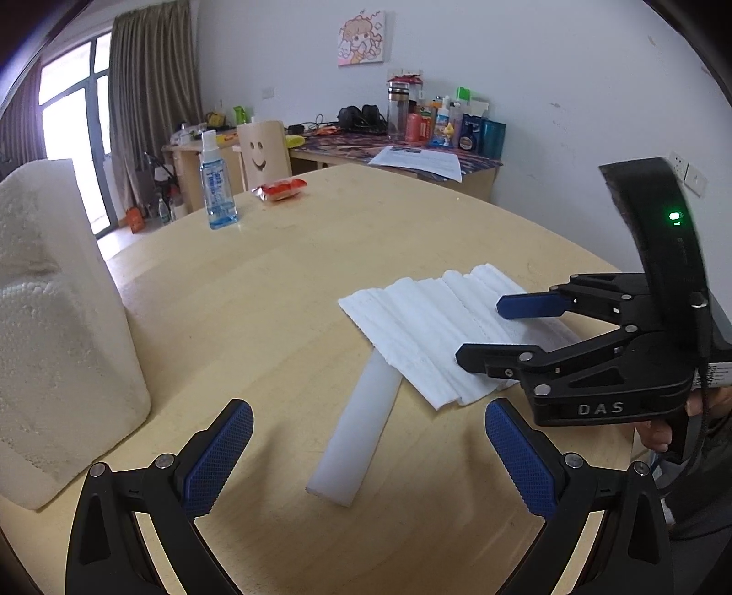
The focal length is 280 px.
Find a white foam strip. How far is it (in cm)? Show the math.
Pixel: (354, 437)
Edges: (339, 419), (380, 439)
Apparent span = sqrt((380 - 339)**2 + (439 - 419)**2) = 46 px
Actual span ~ 2.3 cm
Depth = focal length * actual span / apparent span = 280 * 2.3 / 46 = 14.0 cm
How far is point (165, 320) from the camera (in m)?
0.19
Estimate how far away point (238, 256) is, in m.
0.26
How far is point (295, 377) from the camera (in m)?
0.17
